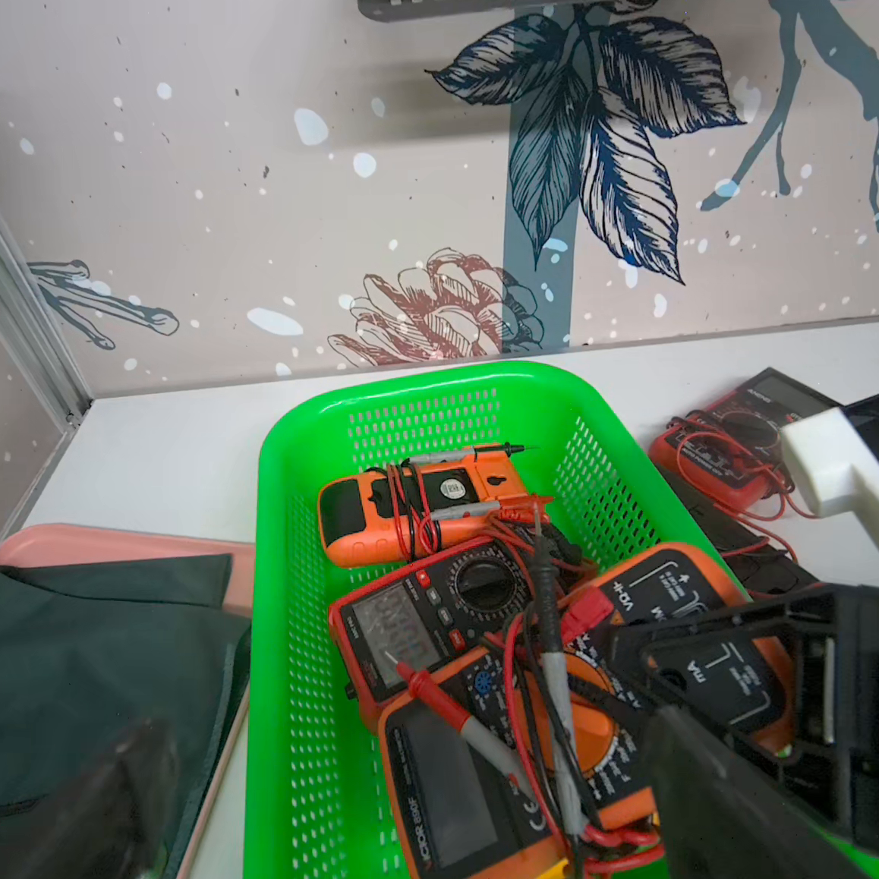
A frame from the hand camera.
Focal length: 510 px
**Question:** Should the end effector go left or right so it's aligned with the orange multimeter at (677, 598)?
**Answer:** right

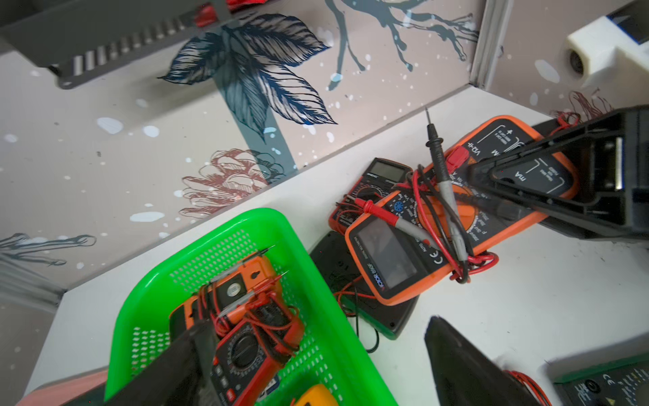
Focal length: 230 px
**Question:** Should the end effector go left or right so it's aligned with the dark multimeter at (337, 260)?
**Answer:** right

